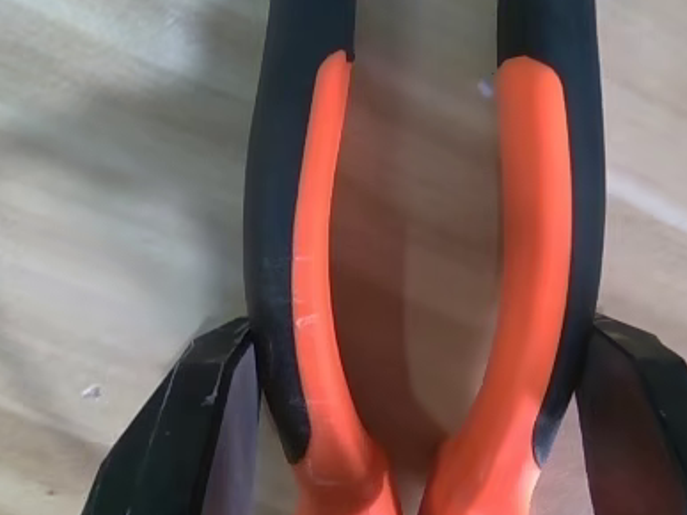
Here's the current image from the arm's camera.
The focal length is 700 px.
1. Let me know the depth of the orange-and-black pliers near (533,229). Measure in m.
0.10
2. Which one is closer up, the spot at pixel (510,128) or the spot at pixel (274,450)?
spot at pixel (510,128)
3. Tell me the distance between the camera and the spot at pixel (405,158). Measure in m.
0.12
